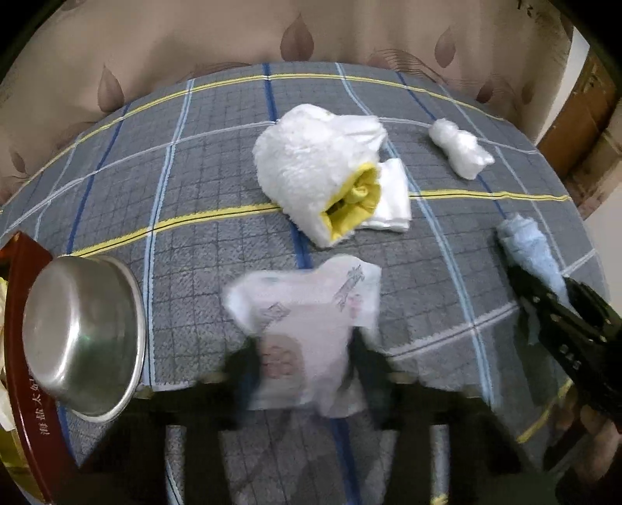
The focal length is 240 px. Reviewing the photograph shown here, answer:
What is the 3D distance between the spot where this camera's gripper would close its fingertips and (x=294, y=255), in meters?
0.044

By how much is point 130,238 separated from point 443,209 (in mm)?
248

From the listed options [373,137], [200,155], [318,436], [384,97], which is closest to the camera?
[318,436]

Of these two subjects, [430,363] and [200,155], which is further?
[200,155]

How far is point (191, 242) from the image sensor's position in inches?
5.62

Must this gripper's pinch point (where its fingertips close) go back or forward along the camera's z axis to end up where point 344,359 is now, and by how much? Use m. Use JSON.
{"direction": "back", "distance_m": 0.027}

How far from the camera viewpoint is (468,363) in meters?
0.118

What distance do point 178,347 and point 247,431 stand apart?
0.196 ft

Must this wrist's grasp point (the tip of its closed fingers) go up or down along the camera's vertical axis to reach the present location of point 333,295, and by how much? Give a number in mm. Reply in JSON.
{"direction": "up", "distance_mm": 21}

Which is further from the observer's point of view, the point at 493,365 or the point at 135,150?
the point at 135,150

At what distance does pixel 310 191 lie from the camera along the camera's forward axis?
4.37 inches

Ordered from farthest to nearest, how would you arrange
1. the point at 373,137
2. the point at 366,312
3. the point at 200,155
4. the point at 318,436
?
1. the point at 200,155
2. the point at 373,137
3. the point at 366,312
4. the point at 318,436

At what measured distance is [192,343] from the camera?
0.117 metres

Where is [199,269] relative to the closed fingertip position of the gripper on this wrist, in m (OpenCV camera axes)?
(-0.065, -0.033, 0.005)

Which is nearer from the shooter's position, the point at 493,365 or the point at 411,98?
the point at 493,365

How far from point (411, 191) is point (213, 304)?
0.550ft

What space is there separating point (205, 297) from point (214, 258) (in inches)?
1.00

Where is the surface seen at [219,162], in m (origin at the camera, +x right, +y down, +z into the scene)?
(-0.072, -0.087, 0.175)

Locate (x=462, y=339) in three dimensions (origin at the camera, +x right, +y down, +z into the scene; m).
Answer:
(0.100, 0.047, 0.125)

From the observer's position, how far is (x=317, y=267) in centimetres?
14.0

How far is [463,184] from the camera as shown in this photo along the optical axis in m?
0.185

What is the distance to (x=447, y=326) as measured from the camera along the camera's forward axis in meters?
0.129

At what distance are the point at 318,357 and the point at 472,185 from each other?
0.723 feet

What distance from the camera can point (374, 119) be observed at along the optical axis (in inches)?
5.99

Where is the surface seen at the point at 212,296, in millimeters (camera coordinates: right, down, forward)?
(-54, 17, 129)

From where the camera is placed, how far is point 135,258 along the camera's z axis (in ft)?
0.450

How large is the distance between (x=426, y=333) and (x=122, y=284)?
7.79 inches
